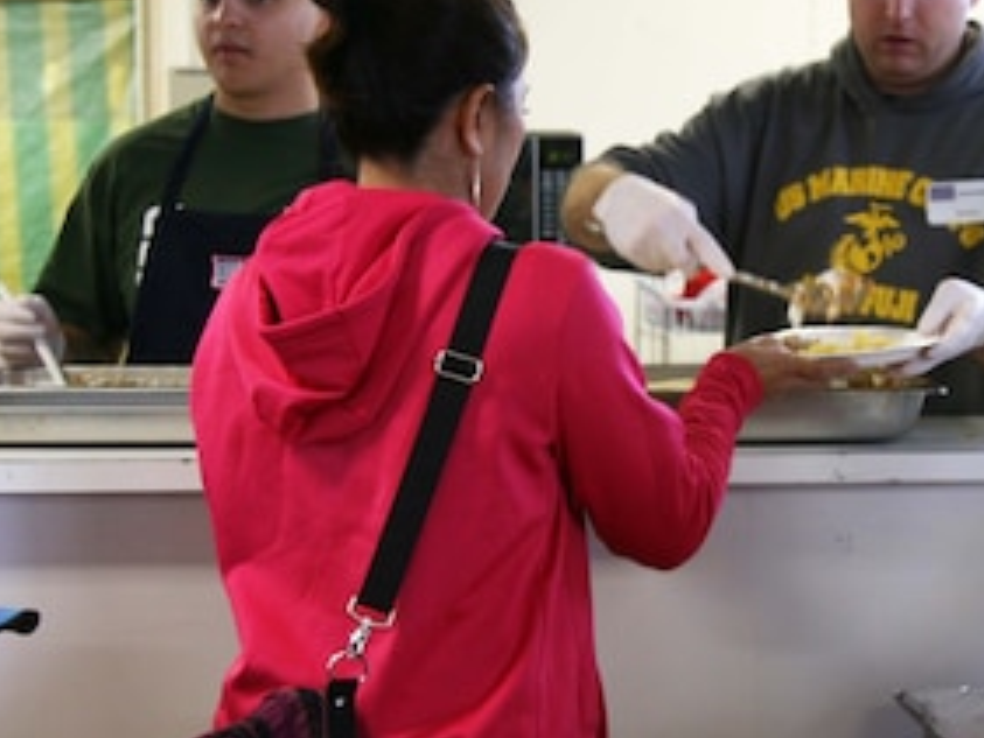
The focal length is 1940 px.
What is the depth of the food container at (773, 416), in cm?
219.3
